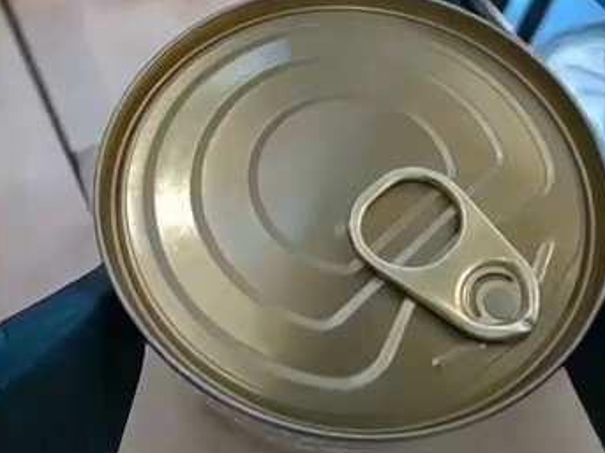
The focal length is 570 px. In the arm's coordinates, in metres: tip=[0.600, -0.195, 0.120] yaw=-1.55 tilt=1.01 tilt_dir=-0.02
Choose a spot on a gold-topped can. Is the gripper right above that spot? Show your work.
Gold-topped can: at (353, 212)
Where the gripper would land: (354, 274)
Gap right in the image ≈ -0.005 m
Gap up in the image ≈ -0.004 m
Image right, in the arm's axes = (cos(yaw), sin(yaw)) = (cos(-1.55), sin(-1.55)) = (0.021, -1.000)
Image up, in the arm's axes = (-sin(yaw), cos(yaw)) = (1.000, 0.021)
Move = gap right × image right + gap up × image up = -0.005 × (0.021, -1.000) + (-0.004) × (1.000, 0.021) = (-0.004, 0.005) m
Target = tip + move = (0.600, -0.195) + (-0.004, 0.005) = (0.596, -0.190) m
Length of the move = √((-0.004)² + 0.005²) = 0.006 m
Lined up (within 0.02 m)? 0.006 < 0.02, so yes
